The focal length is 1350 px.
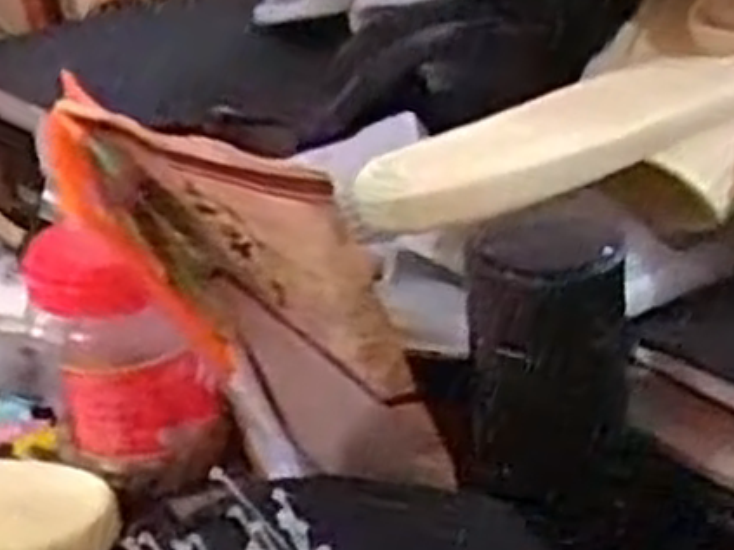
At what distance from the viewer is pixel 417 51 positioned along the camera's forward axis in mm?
801

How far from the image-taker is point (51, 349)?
72.7 centimetres

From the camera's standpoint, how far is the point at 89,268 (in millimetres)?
680

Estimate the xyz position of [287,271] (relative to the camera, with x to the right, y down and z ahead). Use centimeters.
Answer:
(-3.3, -0.1, 57.1)

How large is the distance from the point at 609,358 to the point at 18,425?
1.225ft

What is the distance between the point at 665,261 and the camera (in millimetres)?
609

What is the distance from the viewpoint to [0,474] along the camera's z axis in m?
0.722

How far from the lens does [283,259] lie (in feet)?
1.851

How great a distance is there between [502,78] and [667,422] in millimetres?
313

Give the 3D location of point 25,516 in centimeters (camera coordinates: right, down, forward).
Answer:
(-16.9, 12.0, 68.4)

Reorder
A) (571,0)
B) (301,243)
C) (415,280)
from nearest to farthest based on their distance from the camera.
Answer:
1. (301,243)
2. (415,280)
3. (571,0)

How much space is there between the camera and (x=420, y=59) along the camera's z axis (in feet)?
2.646

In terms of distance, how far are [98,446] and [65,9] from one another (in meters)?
0.976

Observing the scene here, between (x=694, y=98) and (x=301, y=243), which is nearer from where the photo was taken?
(x=301, y=243)

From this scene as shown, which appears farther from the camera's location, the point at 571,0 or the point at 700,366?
the point at 571,0

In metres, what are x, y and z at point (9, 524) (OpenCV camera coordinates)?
(-0.176, 0.123, 0.680)

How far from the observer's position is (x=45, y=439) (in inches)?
30.11

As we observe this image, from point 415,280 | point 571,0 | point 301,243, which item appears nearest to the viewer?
point 301,243

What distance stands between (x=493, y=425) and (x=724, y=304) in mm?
123

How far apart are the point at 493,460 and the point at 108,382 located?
0.222 m

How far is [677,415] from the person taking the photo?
587 mm

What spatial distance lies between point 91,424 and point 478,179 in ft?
0.902

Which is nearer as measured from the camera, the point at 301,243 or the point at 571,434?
the point at 301,243
